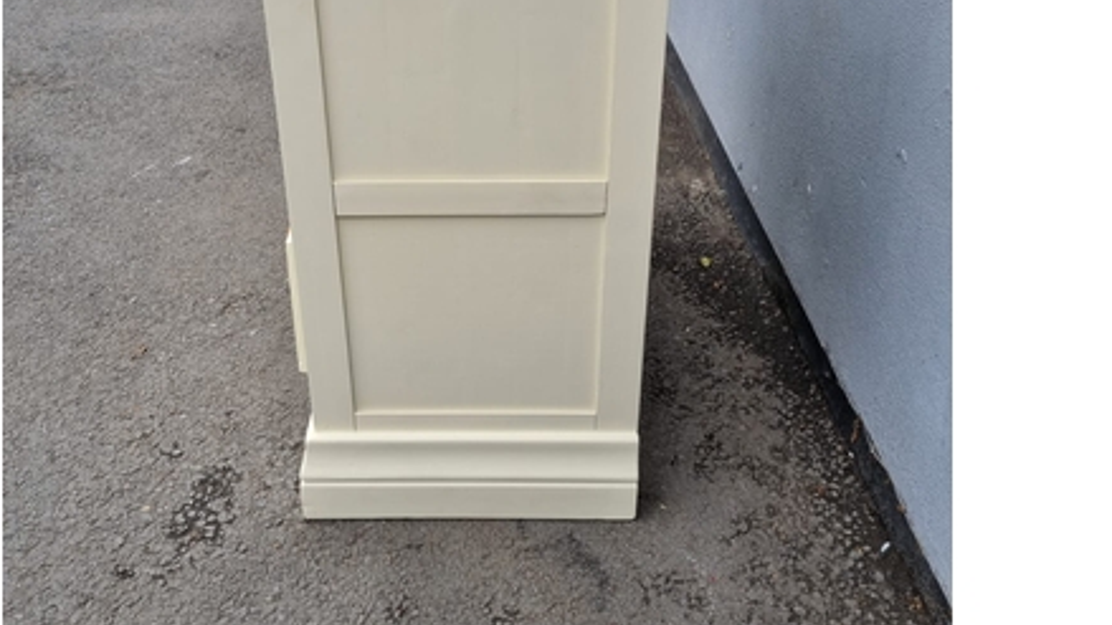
### What depth does the camera see the moulded base trim seen at [469, 474] at? I need it in centimetres. Just the number.
184

### How far does the camera sit from the cream painted cupboard seen at [467, 102]? I need it in centimetres. Just the number.
164

### Need depth of the cabinet side panel seen at [634, 142] from the camera. I need it in centimetres. Just the number.
165

